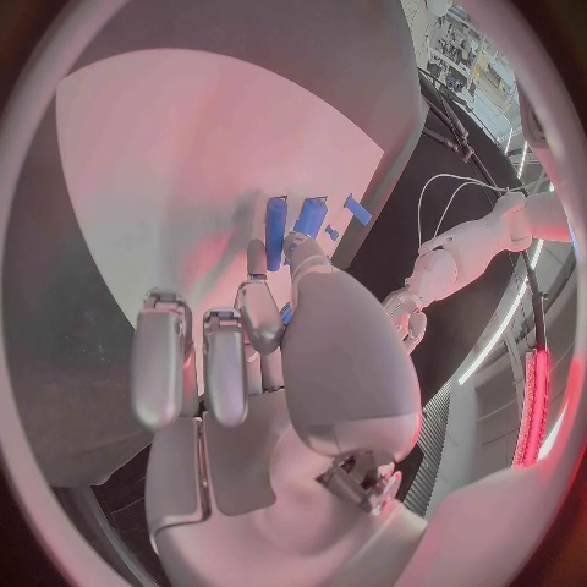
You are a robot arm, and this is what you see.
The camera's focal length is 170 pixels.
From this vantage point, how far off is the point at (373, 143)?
0.193 m
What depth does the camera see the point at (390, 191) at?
0.543 m
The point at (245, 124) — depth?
0.073 m
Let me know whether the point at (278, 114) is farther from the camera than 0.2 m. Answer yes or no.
no
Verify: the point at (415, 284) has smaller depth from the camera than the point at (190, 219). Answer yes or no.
no
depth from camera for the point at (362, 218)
0.222 m
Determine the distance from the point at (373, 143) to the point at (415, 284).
0.276 m
